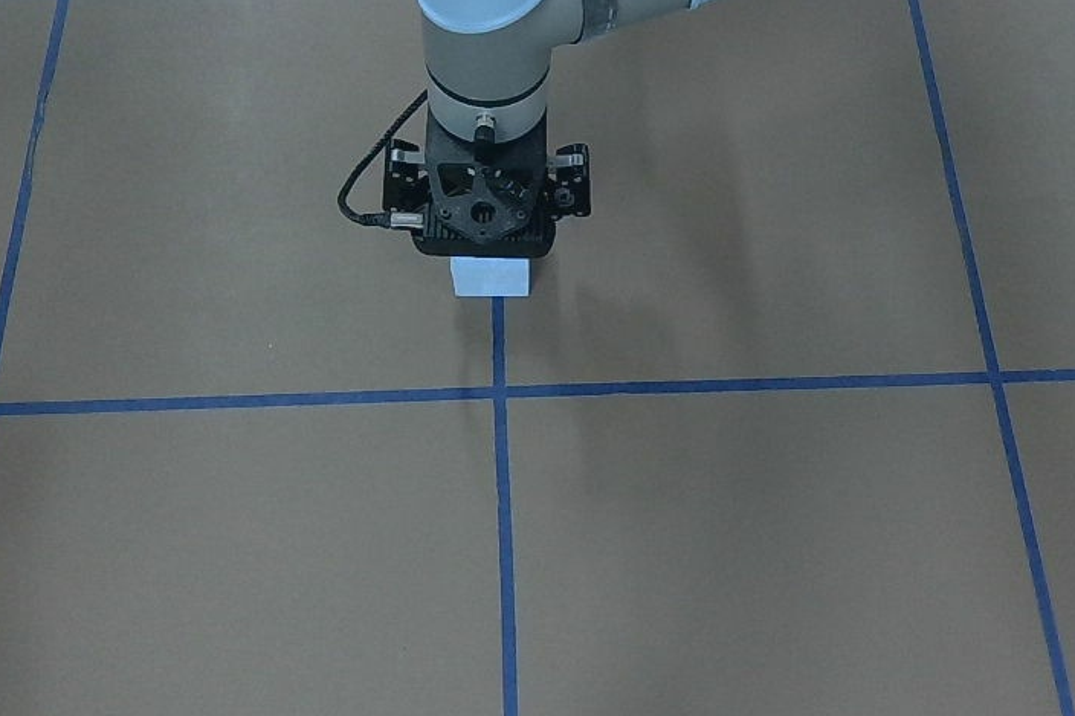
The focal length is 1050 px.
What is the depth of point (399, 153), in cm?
72.6
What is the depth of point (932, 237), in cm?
91.3
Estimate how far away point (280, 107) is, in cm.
93.1
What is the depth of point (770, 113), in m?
0.958
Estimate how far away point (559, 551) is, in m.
0.783
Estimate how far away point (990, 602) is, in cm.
78.3
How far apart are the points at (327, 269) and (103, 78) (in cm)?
27.7
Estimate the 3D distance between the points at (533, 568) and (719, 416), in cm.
18.8
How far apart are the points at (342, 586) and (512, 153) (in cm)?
35.2
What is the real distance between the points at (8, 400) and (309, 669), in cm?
31.5
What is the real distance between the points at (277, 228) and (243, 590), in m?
0.291
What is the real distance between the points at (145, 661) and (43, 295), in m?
0.302
